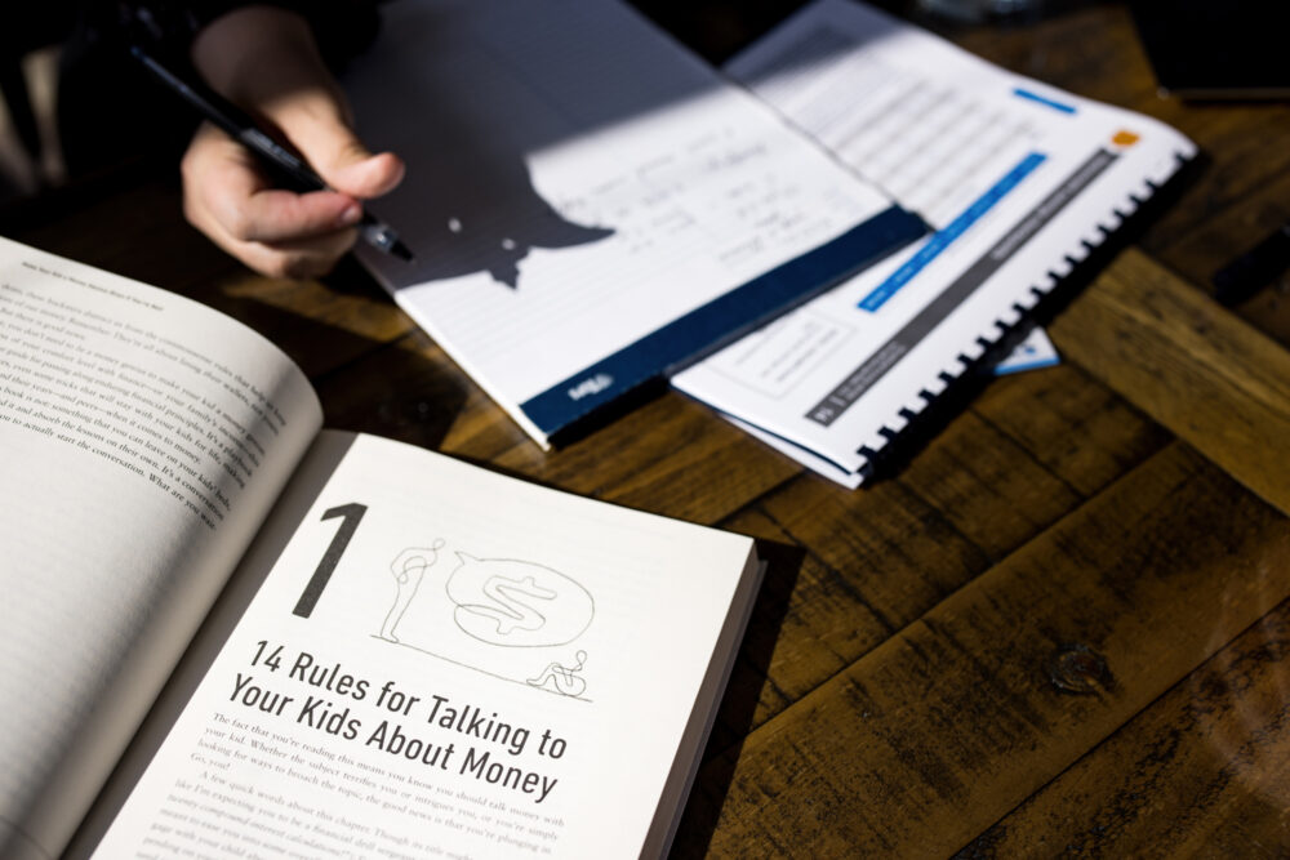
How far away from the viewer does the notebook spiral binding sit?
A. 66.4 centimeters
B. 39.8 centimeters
A
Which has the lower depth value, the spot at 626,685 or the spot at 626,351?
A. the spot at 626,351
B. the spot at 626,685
B
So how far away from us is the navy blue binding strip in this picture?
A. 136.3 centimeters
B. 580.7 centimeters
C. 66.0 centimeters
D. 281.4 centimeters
C
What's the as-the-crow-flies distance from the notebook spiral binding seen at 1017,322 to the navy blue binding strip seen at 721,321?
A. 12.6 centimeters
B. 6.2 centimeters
A
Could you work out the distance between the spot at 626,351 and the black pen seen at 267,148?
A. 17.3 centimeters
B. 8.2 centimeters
A
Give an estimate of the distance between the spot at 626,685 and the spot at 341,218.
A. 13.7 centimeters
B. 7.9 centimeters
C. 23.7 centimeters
C
